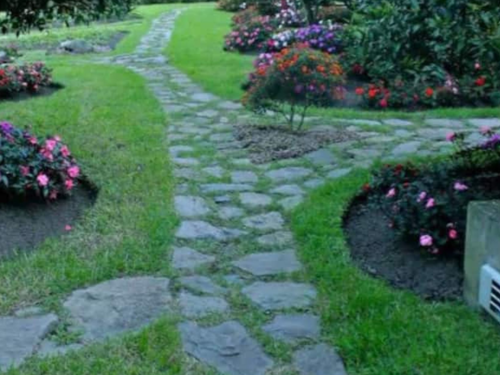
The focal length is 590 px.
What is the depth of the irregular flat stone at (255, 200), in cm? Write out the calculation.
Endpoints: (239, 200), (272, 200)
Real size ≈ 26.3 cm
Size in the image = 272 - 239 = 33 px
Depth = focal length × real size / size in the image = 590 × 26.3 / 33 = 470.2 cm
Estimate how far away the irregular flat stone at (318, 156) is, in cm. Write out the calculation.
Endpoints: (303, 157), (337, 157)
Real size ≈ 34.8 cm
Size in the image = 337 - 303 = 34 px
Depth = focal length × real size / size in the image = 590 × 34.8 / 34 = 603.9 cm
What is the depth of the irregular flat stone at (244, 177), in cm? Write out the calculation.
Endpoints: (230, 177), (257, 177)
Real size ≈ 24.5 cm
Size in the image = 257 - 230 = 27 px
Depth = focal length × real size / size in the image = 590 × 24.5 / 27 = 535.4 cm
